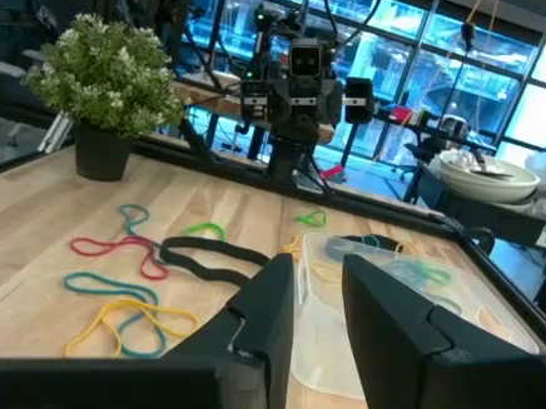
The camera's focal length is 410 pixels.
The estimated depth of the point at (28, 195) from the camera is 49.8cm.
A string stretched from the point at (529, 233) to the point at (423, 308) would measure 138.8cm.
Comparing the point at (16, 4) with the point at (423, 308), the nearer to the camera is the point at (423, 308).
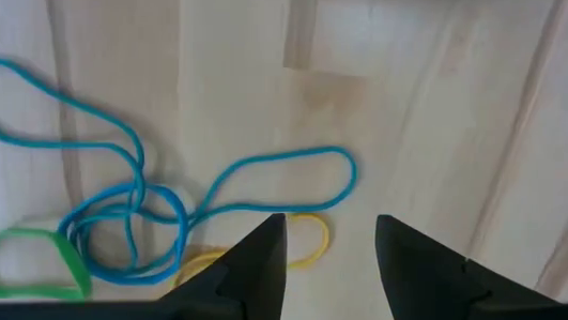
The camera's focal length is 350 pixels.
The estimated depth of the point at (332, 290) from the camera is 20.1cm.
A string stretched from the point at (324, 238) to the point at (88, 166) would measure 12.2cm.
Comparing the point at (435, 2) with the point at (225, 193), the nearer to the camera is the point at (435, 2).
